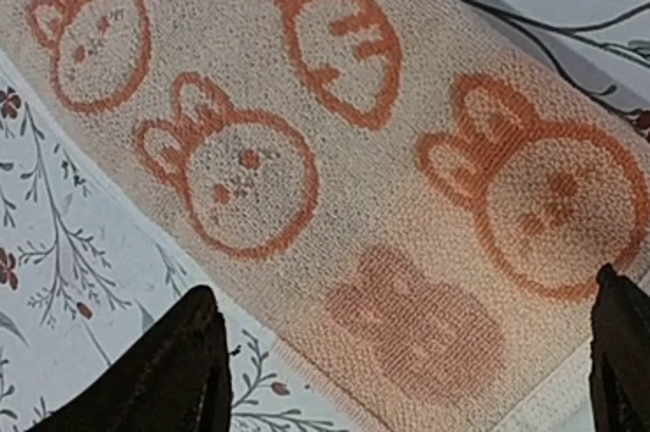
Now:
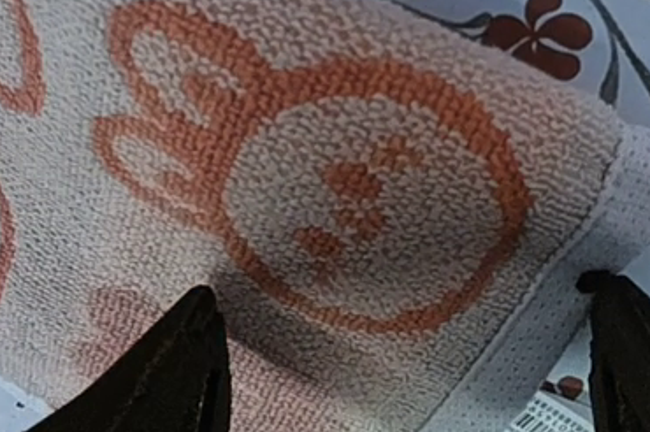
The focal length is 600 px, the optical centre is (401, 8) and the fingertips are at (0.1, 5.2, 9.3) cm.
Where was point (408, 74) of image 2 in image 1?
[603, 135]
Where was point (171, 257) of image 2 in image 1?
[435, 228]
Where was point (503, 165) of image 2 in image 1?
[639, 187]
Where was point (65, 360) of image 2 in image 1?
[320, 298]
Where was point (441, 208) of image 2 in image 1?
[603, 208]
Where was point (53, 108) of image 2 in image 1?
[393, 126]
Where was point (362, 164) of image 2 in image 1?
[571, 174]
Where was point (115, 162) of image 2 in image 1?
[426, 161]
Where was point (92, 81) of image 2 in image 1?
[431, 112]
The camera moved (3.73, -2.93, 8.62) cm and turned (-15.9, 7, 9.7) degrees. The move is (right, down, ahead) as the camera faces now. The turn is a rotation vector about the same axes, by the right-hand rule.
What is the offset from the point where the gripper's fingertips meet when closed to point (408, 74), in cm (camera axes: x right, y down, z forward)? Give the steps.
In image 1: (603, 135)
Lens distortion: large, but it mostly cancels out here
Without the rotation = (603, 135) rotated by (15.9, -7, -9.7) degrees = (526, -62)
Parallax in y = -62 − 74 = -136 px
Pixels from centre = -62 − 8 = -70 px
Depth = (focal length × move down − pixels from centre × move ahead) / parallax = (600 × (-2.93) − (-70) × 8.62) / (-136) = (-1758 − (-603.4)) / (-136) = -1154.6 / (-136) = 8.5 cm
Right of the camera = (x − centre x) × depth / focal length = (408 − 401) × 8.5 / 600 = 0.1 cm
Down from the camera = (y − centre y) × depth / focal length = (74 − 8) × 8.5 / 600 = 0.9 cm
Offset = (right, down, depth) − fingertips = (0.1, 0.9, 8.5) − (0.1, 5.2, 9.3) = (0.0, -4.3, -0.8) cm
Between the fingers? no
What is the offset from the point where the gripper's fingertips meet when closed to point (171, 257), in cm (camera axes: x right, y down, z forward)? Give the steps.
In image 1: (435, 228)
Lens distortion: too large to triangulate
Estimated depth ≈ 9.2 cm
Right of the camera ≈ -4.0 cm
Down from the camera ≈ 4.3 cm
Offset = (right, down, depth) − fingertips = (-4.0, 4.3, 9.2) − (0.1, 5.2, 9.3) = (-4.1, -0.9, -0.1) cm
Between the fingers? maybe
